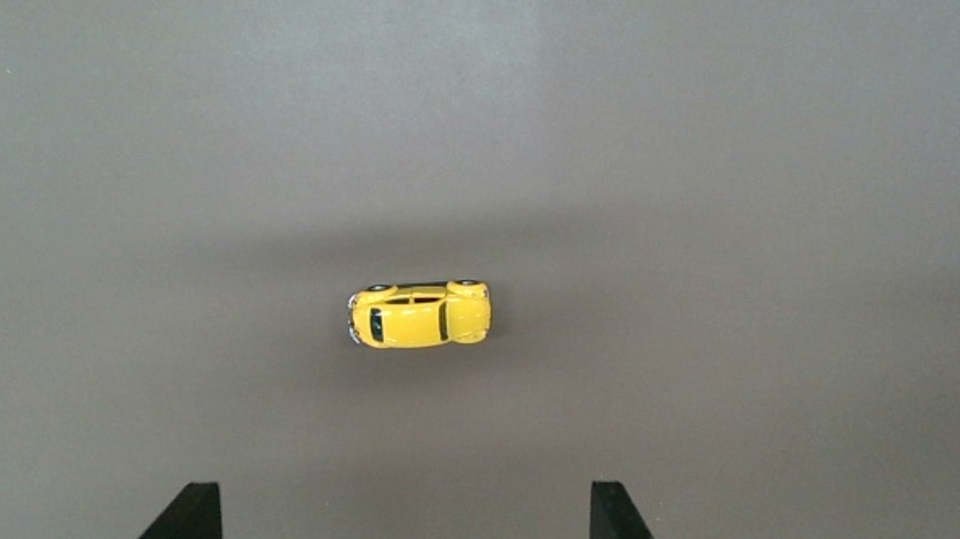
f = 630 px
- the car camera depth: 46.2 centimeters.
